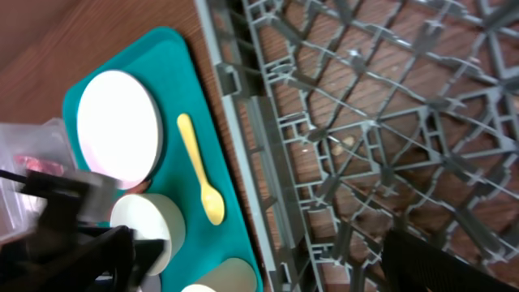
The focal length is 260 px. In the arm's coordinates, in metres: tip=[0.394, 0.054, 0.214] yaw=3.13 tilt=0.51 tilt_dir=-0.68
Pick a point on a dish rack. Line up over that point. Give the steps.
Dish rack: pixel (368, 85)
Going straight down, the gripper lands at: (335, 155)
Gap right in the picture: about 0.029 m
Gap up in the picture: about 0.074 m
Picture right, in the arm's axes = (cos(yaw), sin(yaw)) = (cos(3.13), sin(3.13)) = (-1.000, 0.012)
Picture up, in the arm's axes = (-sin(yaw), cos(yaw)) = (-0.012, -1.000)
Move = gap right * picture right + gap up * picture up = 0.029 * (-1.000, 0.012) + 0.074 * (-0.012, -1.000) = (-0.030, -0.074) m
Target = tip + move = (0.394, 0.054) + (-0.030, -0.074) = (0.364, -0.020) m
Distance to move = sqrt((-0.030)^2 + (-0.074)^2) = 0.080 m
Lined up already (within 0.02 m)? 0.080 >= 0.02, so no
